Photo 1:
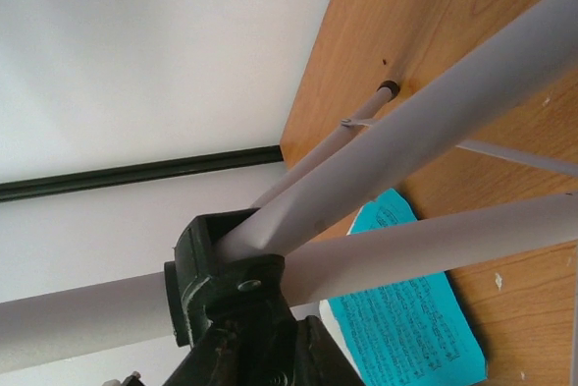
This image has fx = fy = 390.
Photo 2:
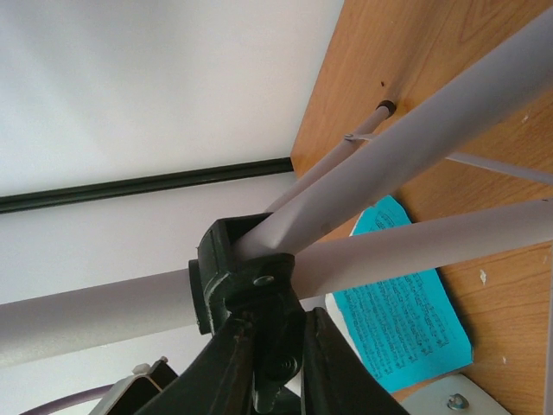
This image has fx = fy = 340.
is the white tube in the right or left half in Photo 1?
Right.

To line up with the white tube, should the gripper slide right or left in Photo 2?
Right.

